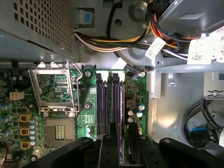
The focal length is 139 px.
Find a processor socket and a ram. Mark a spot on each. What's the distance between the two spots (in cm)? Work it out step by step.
Processor socket: at (57, 131), depth: about 18.9 cm
Ram: at (121, 105), depth: about 17.1 cm
Gap in the image plane: about 9.4 cm
Depth gap = 18.9 - 17.1 = 1.8 cm
Total distance = sqrt(gap in the image plane^2 + depth gap^2) = sqrt(9.4^2 + 1.8^2) = 9.6 cm
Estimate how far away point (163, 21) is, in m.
0.140
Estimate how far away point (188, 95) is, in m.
0.209
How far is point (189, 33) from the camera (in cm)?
17.6
